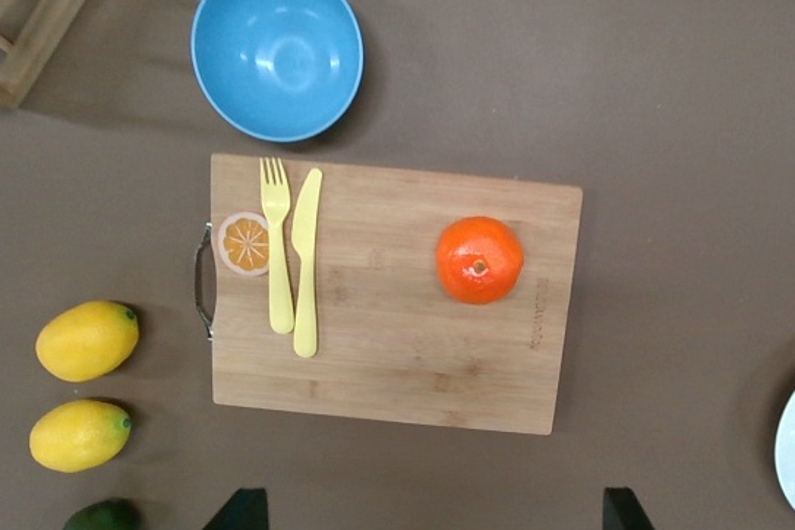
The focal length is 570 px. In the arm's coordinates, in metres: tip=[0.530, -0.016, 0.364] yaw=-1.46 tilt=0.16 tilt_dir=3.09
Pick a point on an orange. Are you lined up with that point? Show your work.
Orange: pixel (479, 254)
Where the gripper would land: (469, 269)
Offset right in the image ≈ 0.008 m
Offset up in the image ≈ 0.012 m
Image right, in the arm's axes = (cos(yaw), sin(yaw)) = (cos(-1.46), sin(-1.46)) = (0.111, -0.994)
Image up, in the arm's axes = (-sin(yaw), cos(yaw)) = (0.994, 0.111)
Move = offset right × image right + offset up × image up = 0.008 × (0.111, -0.994) + 0.012 × (0.994, 0.111) = (0.013, -0.007) m
Target = tip + move = (0.530, -0.016) + (0.013, -0.007) = (0.543, -0.023) m
Length of the move = √(0.013² + (-0.007)²) = 0.015 m
Lined up (within 0.02 m)? 0.015 < 0.02, so yes
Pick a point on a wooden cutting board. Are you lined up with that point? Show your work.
Wooden cutting board: pixel (412, 356)
Where the gripper would land: (469, 269)
Offset right in the image ≈ -0.059 m
Offset up in the image ≈ -0.094 m
Image right, in the arm's axes = (cos(yaw), sin(yaw)) = (cos(-1.46), sin(-1.46)) = (0.111, -0.994)
Image up, in the arm's axes = (-sin(yaw), cos(yaw)) = (0.994, 0.111)
Move = offset right × image right + offset up × image up = -0.059 × (0.111, -0.994) + (-0.094) × (0.994, 0.111) = (-0.100, 0.048) m
Target = tip + move = (0.530, -0.016) + (-0.100, 0.048) = (0.430, 0.032) m
Length of the move = √((-0.100)² + 0.048²) = 0.111 m
Lined up (within 0.02 m)? 0.111 ≥ 0.02, so no
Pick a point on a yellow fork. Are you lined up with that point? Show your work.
Yellow fork: pixel (274, 185)
Where the gripper would land: (469, 269)
Offset right in the image ≈ -0.172 m
Offset up in the image ≈ 0.068 m
Image right, in the arm's axes = (cos(yaw), sin(yaw)) = (cos(-1.46), sin(-1.46)) = (0.111, -0.994)
Image up, in the arm's axes = (-sin(yaw), cos(yaw)) = (0.994, 0.111)
Move = offset right × image right + offset up × image up = -0.172 × (0.111, -0.994) + 0.068 × (0.994, 0.111) = (0.049, 0.179) m
Target = tip + move = (0.530, -0.016) + (0.049, 0.179) = (0.579, 0.163) m
Length of the move = √(0.049² + 0.179²) = 0.186 m
Lined up (within 0.02 m)? 0.186 ≥ 0.02, so no
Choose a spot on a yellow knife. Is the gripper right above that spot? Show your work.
Yellow knife: pixel (308, 205)
Where the gripper would land: (469, 269)
Offset right in the image ≈ -0.144 m
Offset up in the image ≈ 0.049 m
Image right, in the arm's axes = (cos(yaw), sin(yaw)) = (cos(-1.46), sin(-1.46)) = (0.111, -0.994)
Image up, in the arm's axes = (-sin(yaw), cos(yaw)) = (0.994, 0.111)
Move = offset right × image right + offset up × image up = -0.144 × (0.111, -0.994) + 0.049 × (0.994, 0.111) = (0.033, 0.149) m
Target = tip + move = (0.530, -0.016) + (0.033, 0.149) = (0.563, 0.133) m
Length of the move = √(0.033² + 0.149²) = 0.153 m
Lined up (within 0.02 m)? 0.153 ≥ 0.02, so no
